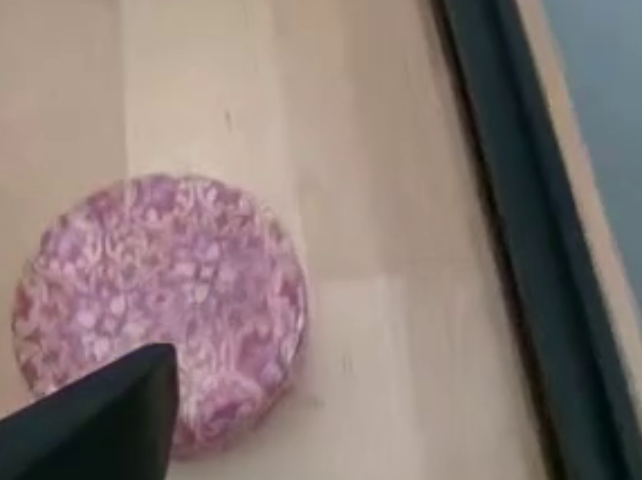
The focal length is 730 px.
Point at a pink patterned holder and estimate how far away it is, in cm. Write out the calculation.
Location: (167, 261)
Endpoints: (39, 251), (294, 359)
Span in pixels = √((294 − 39)² + (359 − 251)²) = 277 px
True span ≈ 6.0 cm
Depth = focal length × true span ÷ span in pixels = 730 × 6.0 ÷ 277 = 15.8 cm
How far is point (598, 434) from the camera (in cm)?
17.9
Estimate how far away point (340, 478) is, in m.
0.184
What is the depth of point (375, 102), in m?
0.227
